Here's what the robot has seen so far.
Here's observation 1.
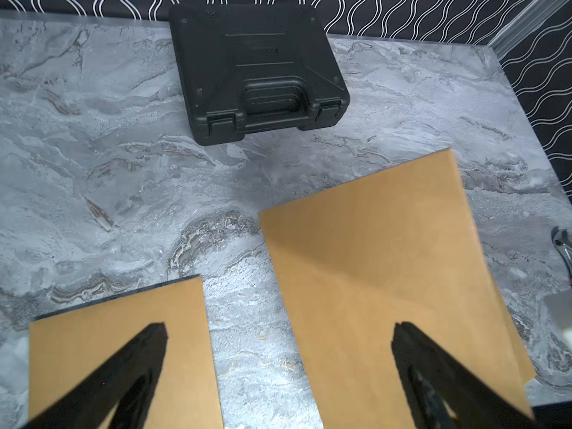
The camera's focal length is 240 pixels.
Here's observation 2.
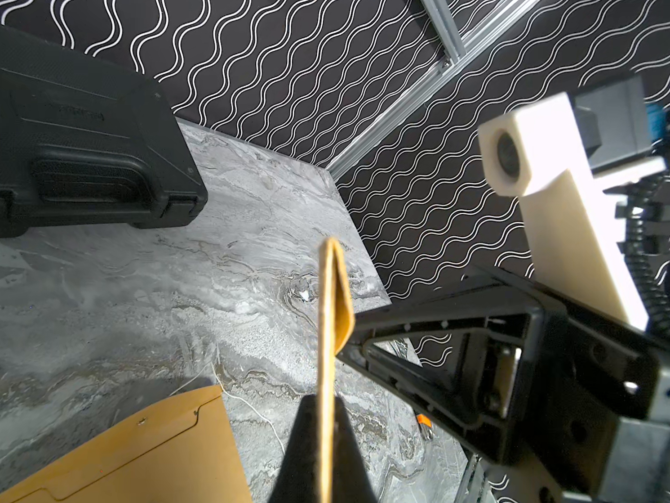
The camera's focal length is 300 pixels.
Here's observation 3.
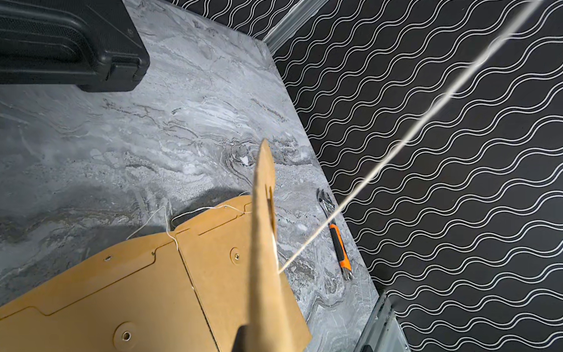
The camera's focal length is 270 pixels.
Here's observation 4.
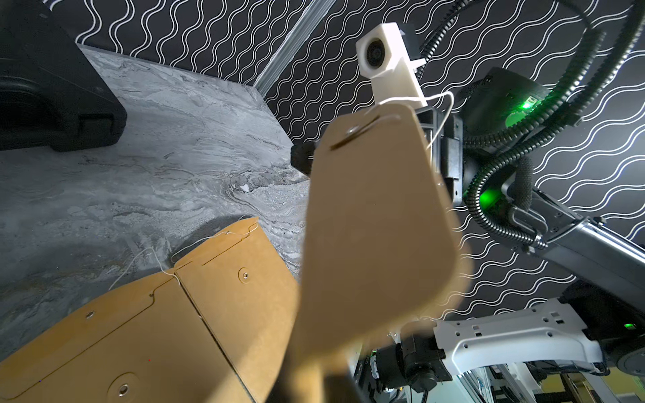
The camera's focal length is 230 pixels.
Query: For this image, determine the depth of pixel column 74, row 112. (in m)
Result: 0.250
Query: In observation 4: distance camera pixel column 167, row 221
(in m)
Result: 0.323
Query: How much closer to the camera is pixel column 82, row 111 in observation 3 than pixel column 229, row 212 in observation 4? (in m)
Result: 0.108
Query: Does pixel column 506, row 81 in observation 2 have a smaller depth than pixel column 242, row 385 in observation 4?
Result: no
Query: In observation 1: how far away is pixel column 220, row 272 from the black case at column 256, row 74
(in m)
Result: 0.250
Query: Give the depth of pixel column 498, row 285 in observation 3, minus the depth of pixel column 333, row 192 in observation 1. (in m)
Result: 0.404
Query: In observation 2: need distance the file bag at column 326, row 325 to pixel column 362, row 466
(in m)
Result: 0.031
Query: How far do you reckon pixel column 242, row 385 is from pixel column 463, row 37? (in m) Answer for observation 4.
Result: 0.758
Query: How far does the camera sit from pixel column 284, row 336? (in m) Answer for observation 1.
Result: 0.306
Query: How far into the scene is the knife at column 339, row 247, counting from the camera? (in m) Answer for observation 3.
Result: 0.627
